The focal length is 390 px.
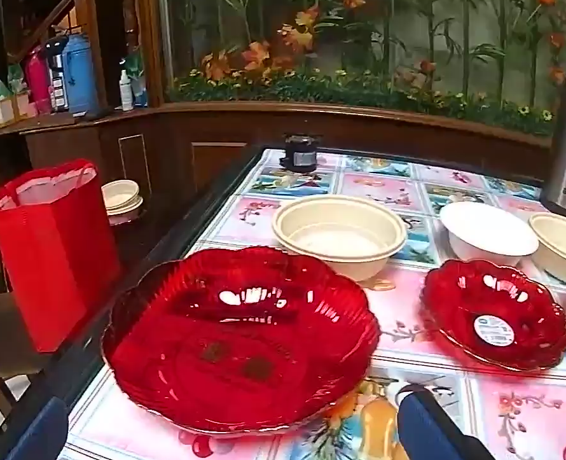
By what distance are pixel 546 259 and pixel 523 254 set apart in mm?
75

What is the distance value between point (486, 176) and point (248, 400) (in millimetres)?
693

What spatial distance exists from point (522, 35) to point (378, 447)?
1.615 metres

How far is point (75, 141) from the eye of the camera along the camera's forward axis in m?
1.407

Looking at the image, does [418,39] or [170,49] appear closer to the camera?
[418,39]

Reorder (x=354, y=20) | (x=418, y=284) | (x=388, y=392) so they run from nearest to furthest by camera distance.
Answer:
(x=388, y=392) → (x=418, y=284) → (x=354, y=20)

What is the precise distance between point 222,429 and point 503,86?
5.211ft

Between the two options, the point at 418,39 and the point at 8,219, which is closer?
the point at 8,219

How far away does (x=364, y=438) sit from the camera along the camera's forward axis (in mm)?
235

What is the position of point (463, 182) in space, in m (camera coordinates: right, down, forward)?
(0.344, -0.097, 0.690)

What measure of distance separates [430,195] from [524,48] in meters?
1.161

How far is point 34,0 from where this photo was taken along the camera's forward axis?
5.246 feet

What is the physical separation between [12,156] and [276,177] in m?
1.794

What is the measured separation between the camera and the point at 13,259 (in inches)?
21.44

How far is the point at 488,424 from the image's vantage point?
24.1 centimetres

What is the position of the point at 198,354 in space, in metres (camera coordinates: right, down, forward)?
(-0.068, 0.101, 0.304)

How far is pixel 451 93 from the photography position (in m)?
1.341

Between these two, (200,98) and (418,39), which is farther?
(200,98)

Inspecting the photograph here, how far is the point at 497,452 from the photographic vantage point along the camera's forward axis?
21.7 centimetres

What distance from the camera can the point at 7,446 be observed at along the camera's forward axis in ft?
0.201

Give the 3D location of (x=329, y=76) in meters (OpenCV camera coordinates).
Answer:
(0.186, -0.586, 1.409)

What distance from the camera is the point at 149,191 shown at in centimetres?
160.2

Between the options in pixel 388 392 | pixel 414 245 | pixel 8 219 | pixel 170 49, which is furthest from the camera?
pixel 170 49
